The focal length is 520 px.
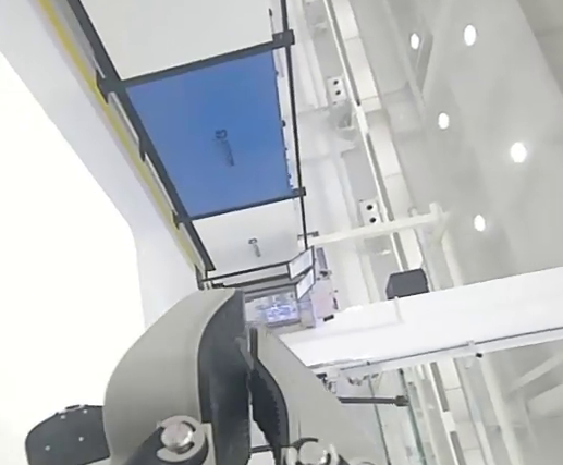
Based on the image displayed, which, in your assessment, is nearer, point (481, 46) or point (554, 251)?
point (554, 251)

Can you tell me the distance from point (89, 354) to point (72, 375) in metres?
0.05

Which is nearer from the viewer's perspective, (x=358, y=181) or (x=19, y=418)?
(x=19, y=418)

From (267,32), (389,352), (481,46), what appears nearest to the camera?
(267,32)

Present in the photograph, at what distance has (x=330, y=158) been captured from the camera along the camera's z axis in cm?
607.3

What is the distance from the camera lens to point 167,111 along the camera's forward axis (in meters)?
2.89

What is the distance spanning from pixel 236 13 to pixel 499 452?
475.6 cm

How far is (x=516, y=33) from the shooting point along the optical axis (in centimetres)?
507.3

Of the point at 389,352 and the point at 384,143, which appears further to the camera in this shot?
the point at 384,143

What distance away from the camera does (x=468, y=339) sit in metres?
3.75

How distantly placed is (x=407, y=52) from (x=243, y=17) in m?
4.47

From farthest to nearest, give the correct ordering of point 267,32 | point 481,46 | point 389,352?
point 481,46, point 389,352, point 267,32

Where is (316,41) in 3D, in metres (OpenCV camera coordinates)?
(0.398, -2.227, 6.513)

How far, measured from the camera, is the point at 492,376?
204.75 inches

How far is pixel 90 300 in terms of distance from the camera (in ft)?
1.81

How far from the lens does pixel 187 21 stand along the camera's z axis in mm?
2524

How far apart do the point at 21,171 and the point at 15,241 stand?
0.08 metres

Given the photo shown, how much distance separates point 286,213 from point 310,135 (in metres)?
2.62

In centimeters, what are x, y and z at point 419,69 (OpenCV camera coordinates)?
(161.2, -185.2, 638.4)

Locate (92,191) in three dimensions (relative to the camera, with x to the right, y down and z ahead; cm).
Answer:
(-24.6, -5.0, 63.7)

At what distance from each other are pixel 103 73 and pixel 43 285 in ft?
8.08

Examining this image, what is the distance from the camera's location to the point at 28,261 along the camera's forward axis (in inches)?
17.32

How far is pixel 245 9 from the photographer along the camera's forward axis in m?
2.52
